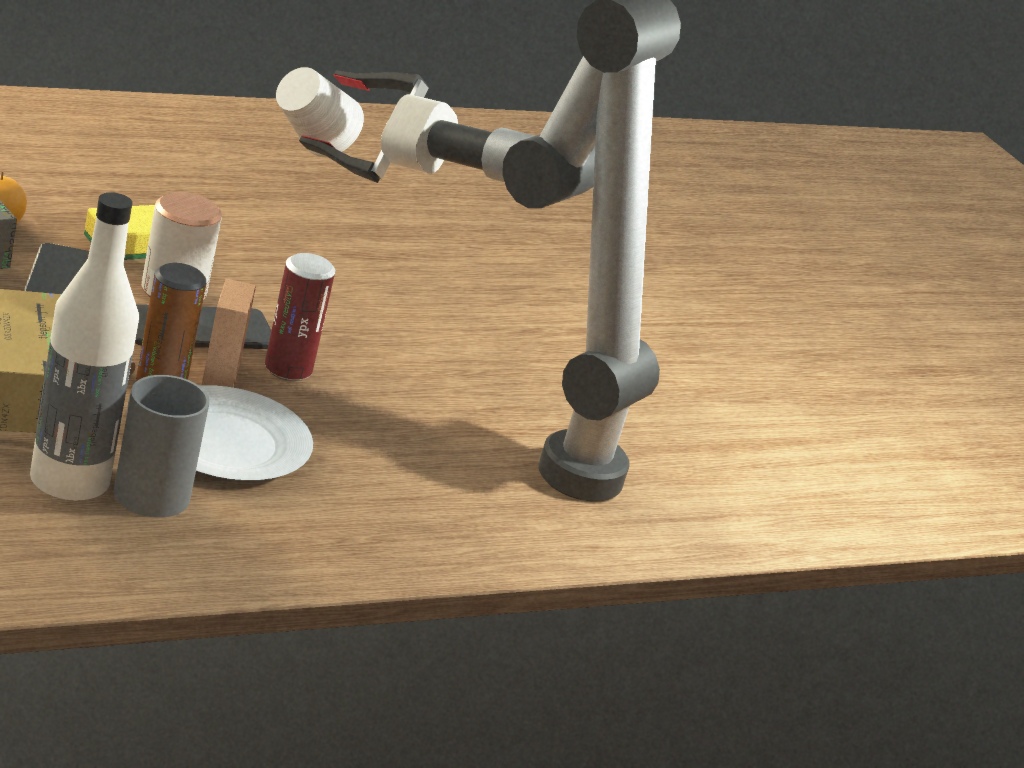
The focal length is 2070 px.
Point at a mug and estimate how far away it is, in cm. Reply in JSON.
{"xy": [161, 445], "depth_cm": 192.4}
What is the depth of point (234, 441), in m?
2.10
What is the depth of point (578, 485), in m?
2.16
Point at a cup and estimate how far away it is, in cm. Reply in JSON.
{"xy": [319, 109], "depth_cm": 225.1}
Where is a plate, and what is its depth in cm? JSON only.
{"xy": [251, 436], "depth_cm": 211.9}
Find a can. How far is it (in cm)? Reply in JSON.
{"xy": [172, 321], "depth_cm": 210.2}
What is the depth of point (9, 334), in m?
2.05
